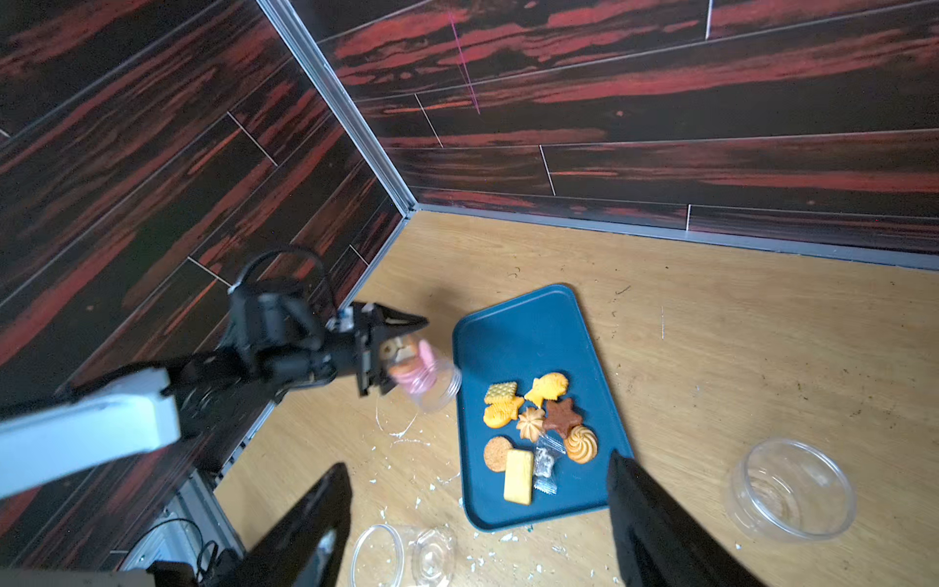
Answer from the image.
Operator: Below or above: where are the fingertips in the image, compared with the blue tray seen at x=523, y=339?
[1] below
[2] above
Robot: 1
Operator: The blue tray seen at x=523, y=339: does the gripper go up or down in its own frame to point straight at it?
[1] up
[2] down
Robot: 2
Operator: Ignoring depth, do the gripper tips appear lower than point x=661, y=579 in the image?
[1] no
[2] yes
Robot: 1
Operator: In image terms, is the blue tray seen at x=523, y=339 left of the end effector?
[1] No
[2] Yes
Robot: 1
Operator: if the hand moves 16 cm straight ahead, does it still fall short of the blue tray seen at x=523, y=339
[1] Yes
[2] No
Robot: 1
